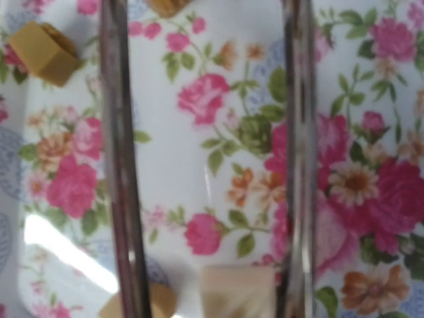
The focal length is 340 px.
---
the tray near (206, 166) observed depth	121 mm.
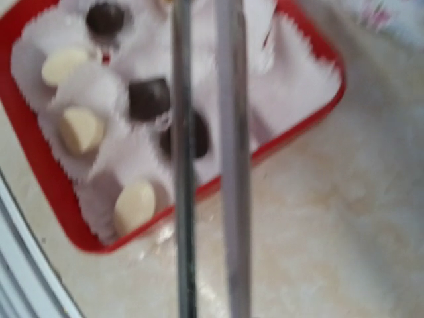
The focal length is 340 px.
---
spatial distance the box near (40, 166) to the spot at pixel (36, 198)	71 mm.
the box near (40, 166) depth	201 mm.
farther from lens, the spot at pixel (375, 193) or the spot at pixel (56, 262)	The spot at pixel (56, 262).
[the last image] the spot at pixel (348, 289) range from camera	207 mm.
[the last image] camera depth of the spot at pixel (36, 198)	257 mm.
